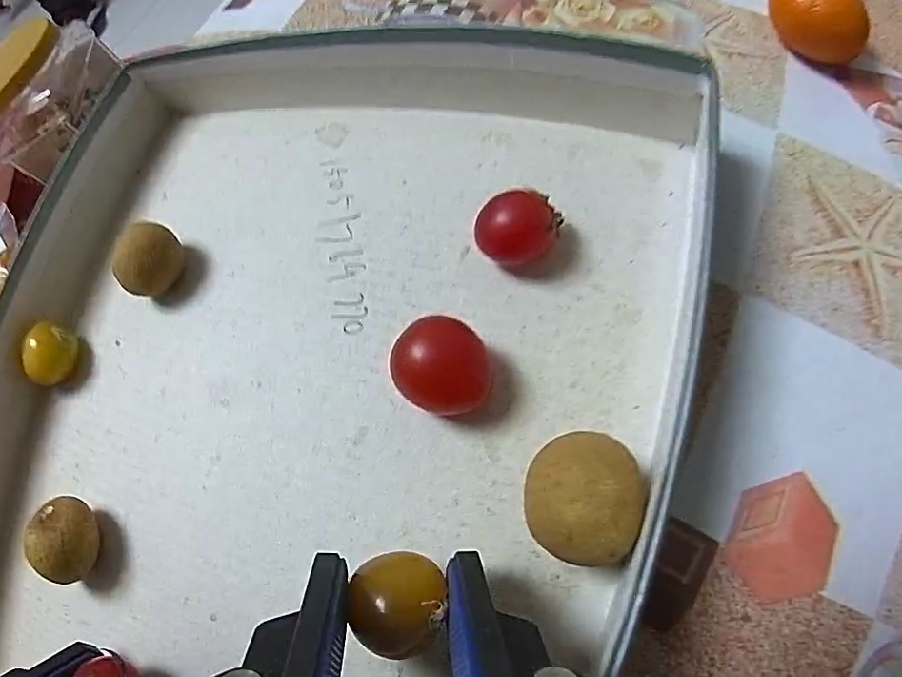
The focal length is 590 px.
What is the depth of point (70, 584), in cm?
17.0
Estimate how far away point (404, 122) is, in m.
0.172
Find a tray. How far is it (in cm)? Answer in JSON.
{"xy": [407, 51], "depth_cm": 15.0}
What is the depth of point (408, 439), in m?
0.146
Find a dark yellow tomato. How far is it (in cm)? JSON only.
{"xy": [396, 603], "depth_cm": 11.5}
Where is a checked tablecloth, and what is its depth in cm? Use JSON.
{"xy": [835, 346], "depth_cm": 12.1}
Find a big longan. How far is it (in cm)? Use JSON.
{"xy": [585, 498], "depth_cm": 11.0}
